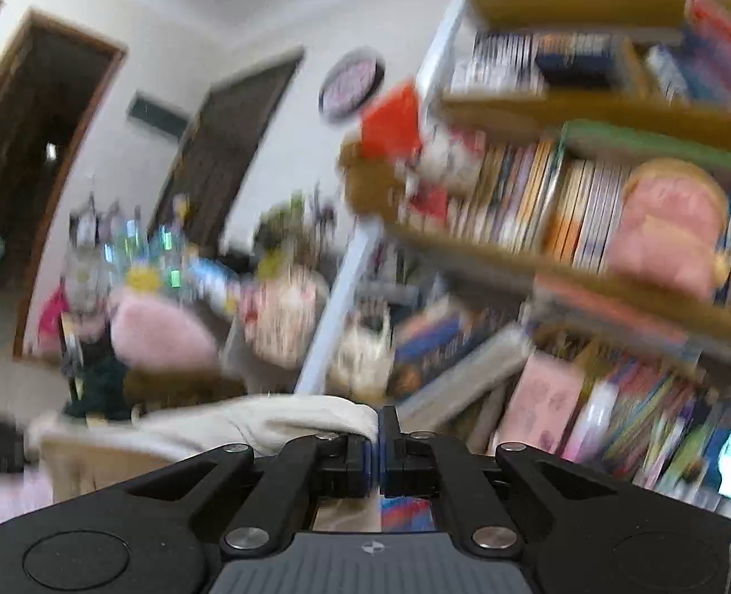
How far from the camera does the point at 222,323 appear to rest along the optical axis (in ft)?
3.832

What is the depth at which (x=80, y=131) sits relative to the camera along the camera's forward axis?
2244 mm

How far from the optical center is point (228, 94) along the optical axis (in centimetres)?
232.2

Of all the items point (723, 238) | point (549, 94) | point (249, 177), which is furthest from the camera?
point (249, 177)

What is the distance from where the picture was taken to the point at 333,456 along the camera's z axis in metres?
0.095

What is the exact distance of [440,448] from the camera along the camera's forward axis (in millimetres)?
90

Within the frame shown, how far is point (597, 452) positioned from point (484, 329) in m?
0.256

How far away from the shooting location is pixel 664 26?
0.495 metres

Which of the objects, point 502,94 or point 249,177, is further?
point 249,177

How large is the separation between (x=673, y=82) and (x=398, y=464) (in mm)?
758

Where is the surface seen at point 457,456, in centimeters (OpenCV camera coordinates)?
(2.0, 3.4, 8.4)

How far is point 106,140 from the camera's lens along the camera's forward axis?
2359 millimetres

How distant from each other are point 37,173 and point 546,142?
3.694 metres

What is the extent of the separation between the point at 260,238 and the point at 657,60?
1.334 meters

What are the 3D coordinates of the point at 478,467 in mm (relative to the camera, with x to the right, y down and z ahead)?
(23, 34, 78)

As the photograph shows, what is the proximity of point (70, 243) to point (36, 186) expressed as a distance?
96.4 centimetres

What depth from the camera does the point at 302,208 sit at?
4.003ft

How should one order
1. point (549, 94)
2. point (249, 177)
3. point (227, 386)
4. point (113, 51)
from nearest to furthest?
1. point (549, 94)
2. point (227, 386)
3. point (249, 177)
4. point (113, 51)

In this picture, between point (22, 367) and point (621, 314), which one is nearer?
point (621, 314)

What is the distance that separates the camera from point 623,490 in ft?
0.202

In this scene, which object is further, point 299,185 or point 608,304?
point 299,185

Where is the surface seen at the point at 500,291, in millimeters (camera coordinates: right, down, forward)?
(234, -10, 706)

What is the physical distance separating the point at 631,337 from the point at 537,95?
0.406m
